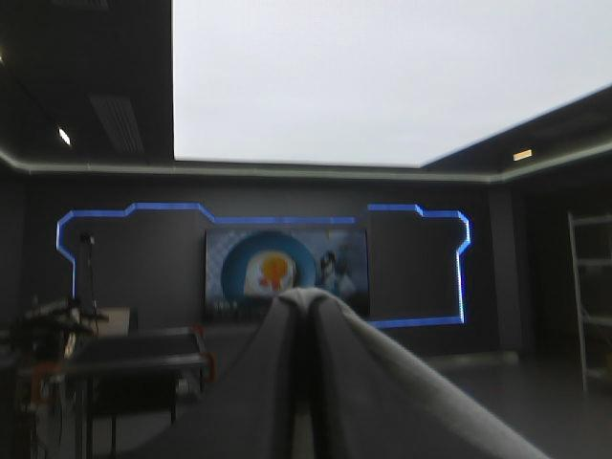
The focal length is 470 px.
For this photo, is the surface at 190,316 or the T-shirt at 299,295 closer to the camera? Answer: The closer one is the T-shirt at 299,295.
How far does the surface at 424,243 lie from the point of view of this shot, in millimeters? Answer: Roughly 4661 mm.
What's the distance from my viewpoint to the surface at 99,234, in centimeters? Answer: Somewhere near 386.4 cm.
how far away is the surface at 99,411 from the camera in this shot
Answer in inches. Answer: Depth: 85.4 in.
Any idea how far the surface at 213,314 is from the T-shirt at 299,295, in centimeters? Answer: About 402.0 cm.
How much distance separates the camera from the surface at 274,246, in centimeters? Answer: The surface at 274,246 sits about 419.7 cm away.
